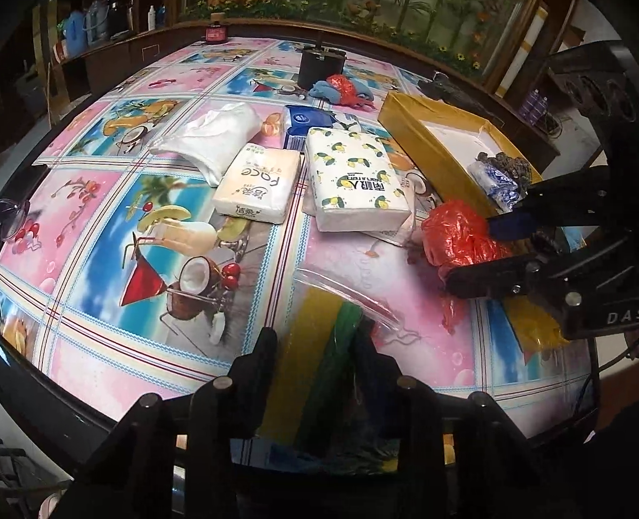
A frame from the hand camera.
Query: So how far away from us is the cream pack at (257, 186) in this picture? Roughly is fine.
Result: approximately 0.15 m
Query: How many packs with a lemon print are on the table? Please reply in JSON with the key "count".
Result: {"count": 1}
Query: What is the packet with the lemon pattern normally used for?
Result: It holds paper tissues for wiping hands, faces or spills.
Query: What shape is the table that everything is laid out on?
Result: The table has a rounded outline.
